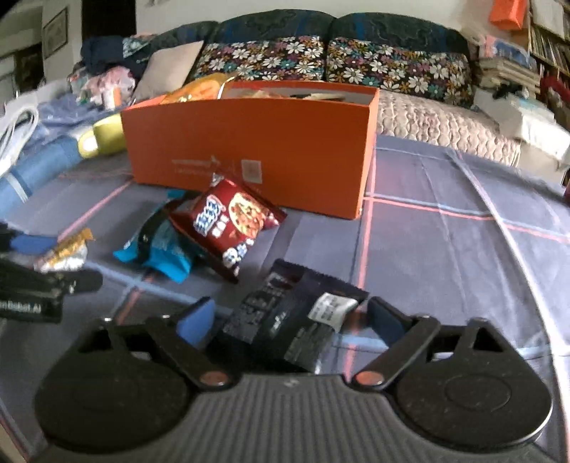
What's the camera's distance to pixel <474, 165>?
It's 36.2 cm away.
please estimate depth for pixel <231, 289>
About 17.2 cm from the camera.
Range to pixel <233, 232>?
Close to 17.8 cm.
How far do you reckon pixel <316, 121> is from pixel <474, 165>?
Looks like 33.6 cm.
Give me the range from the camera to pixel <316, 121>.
18.8 cm.
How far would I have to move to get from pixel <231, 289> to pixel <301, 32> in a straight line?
~147.5 cm
